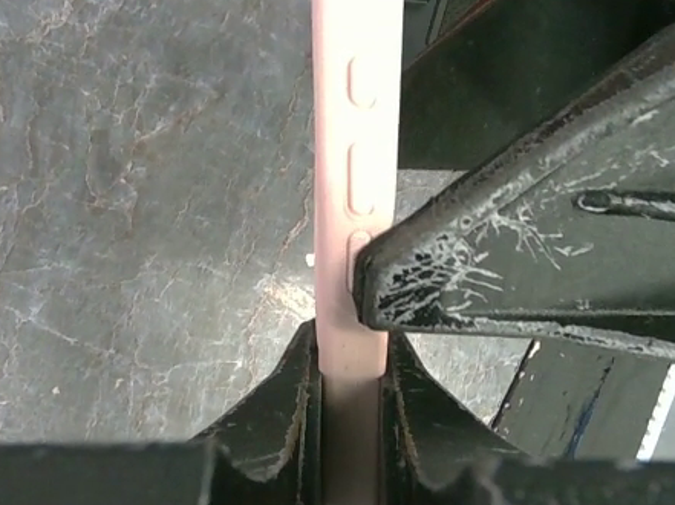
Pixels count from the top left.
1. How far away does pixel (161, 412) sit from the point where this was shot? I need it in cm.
28.7 centimetres
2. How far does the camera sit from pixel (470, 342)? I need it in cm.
35.8 centimetres
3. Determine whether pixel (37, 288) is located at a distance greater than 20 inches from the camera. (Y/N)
N
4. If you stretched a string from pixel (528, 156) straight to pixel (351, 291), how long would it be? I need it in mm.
37 millimetres
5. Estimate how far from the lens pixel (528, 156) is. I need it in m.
0.085 metres
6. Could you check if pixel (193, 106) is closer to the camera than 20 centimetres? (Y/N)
N
